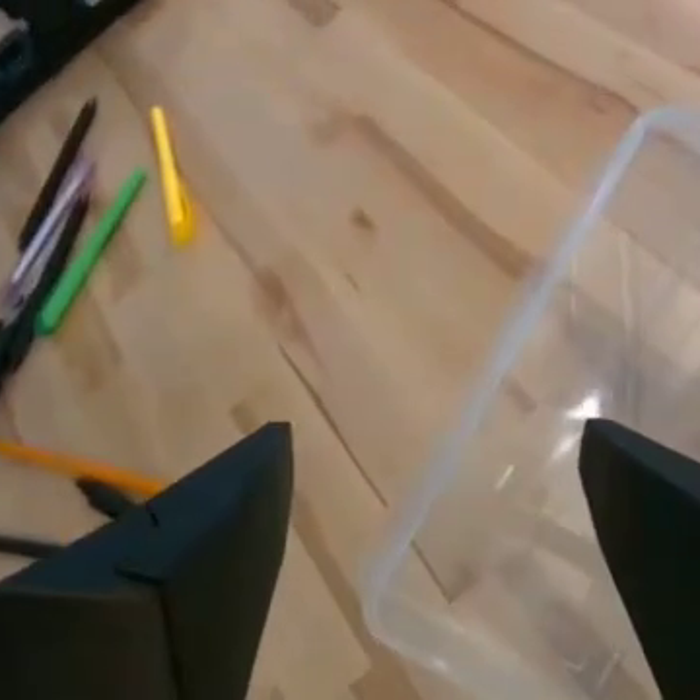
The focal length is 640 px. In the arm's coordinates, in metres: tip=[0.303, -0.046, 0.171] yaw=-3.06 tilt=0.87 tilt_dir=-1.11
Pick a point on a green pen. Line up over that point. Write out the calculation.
Green pen: at (76, 273)
Where the gripper would land: (594, 566)
Error right in the image ≈ -0.324 m
Error up in the image ≈ 0.206 m
Image right, in the arm's axes = (cos(yaw), sin(yaw)) = (cos(-3.06), sin(-3.06)) = (-0.997, -0.082)
Image up, in the arm's axes = (-sin(yaw), cos(yaw)) = (0.082, -0.997)
Move = error right · image right + error up · image up = -0.324 · (-0.997, -0.082) + 0.206 · (0.082, -0.997) = (0.340, -0.179) m
Target = tip + move = (0.303, -0.046) + (0.340, -0.179) = (0.643, -0.225) m
Distance to move = √(0.340² + (-0.179)²) = 0.384 m
Lined up to begin with (within 0.02 m)? 0.384 ≥ 0.02, so no
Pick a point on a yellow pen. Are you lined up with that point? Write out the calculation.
Yellow pen: at (181, 222)
Where the gripper would land: (594, 566)
Error right in the image ≈ -0.238 m
Error up in the image ≈ 0.228 m
Image right, in the arm's axes = (cos(yaw), sin(yaw)) = (cos(-3.06), sin(-3.06)) = (-0.997, -0.082)
Image up, in the arm's axes = (-sin(yaw), cos(yaw)) = (0.082, -0.997)
Move = error right · image right + error up · image up = -0.238 · (-0.997, -0.082) + 0.228 · (0.082, -0.997) = (0.256, -0.208) m
Target = tip + move = (0.303, -0.046) + (0.256, -0.208) = (0.559, -0.254) m
Distance to move = √(0.256² + (-0.208)²) = 0.330 m
Lined up (within 0.02 m)? 0.330 ≥ 0.02, so no
